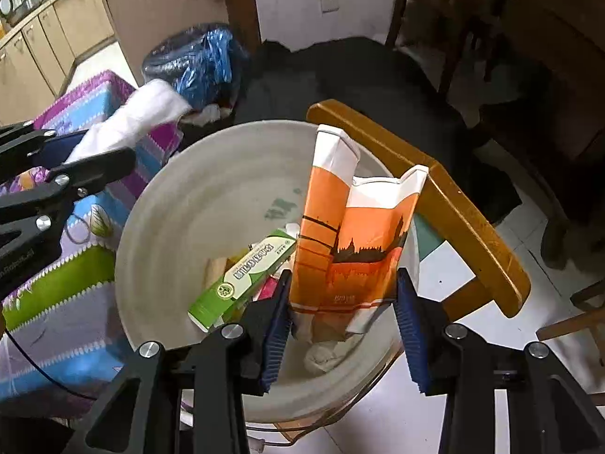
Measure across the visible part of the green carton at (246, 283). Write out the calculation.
Physical size ≈ 4.3 cm
Edges: (231, 266), (256, 293)
Size in pixels = √((256 - 231)² + (293 - 266)²) = 37 px
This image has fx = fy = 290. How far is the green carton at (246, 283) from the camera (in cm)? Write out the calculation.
Distance = focal length · physical size / size in pixels = 290 · 4.3 / 37 = 33.7 cm
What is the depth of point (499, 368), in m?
0.06
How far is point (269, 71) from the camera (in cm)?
92.8
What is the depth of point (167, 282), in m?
0.25
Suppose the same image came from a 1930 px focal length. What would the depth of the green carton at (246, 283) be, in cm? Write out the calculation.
Distance = focal length · physical size / size in pixels = 1930 · 4.3 / 37 = 224.3 cm
